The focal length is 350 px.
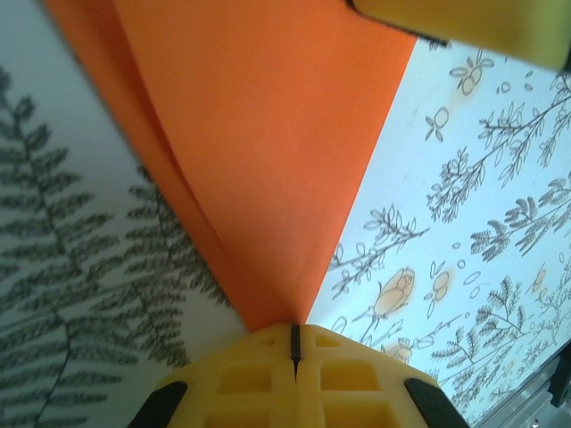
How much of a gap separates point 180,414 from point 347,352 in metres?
0.04

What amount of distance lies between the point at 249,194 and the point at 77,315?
0.128 feet

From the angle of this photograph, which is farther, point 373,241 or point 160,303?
point 373,241

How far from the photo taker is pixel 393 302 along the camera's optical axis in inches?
4.68

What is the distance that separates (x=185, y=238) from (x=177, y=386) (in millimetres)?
27

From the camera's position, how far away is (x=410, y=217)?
4.19 inches

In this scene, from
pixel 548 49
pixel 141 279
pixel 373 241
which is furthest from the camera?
pixel 373 241

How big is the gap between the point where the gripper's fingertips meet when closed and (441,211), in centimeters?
6.4

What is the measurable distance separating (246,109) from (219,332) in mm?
52

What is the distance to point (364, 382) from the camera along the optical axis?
0.234 ft

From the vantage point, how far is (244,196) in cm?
7.1

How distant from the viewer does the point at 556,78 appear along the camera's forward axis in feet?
0.41

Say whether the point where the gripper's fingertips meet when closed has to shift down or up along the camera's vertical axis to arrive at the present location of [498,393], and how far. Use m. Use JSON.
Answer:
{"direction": "down", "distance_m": 0.085}

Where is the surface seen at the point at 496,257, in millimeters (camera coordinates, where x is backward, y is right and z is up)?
(-150, 91, -19)

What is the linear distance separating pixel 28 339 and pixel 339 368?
2.29 inches

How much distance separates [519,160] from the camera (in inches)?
5.14

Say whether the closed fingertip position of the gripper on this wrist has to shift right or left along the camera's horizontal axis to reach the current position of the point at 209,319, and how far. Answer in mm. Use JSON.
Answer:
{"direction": "left", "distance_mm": 20}

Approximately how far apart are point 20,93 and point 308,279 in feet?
0.22

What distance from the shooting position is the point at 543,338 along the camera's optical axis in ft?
0.78

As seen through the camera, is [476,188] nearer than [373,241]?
No

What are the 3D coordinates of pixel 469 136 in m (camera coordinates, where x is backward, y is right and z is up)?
(-0.108, 0.057, 0.024)

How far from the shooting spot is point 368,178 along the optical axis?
91 millimetres

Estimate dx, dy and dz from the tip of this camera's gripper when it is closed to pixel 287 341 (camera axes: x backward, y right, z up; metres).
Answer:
(0.014, -0.002, 0.005)

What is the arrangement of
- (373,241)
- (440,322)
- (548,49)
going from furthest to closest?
(440,322) → (373,241) → (548,49)

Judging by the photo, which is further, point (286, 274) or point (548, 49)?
point (286, 274)

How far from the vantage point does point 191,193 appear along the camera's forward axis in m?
0.07

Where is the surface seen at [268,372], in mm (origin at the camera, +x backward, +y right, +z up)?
(-70, -4, -32)
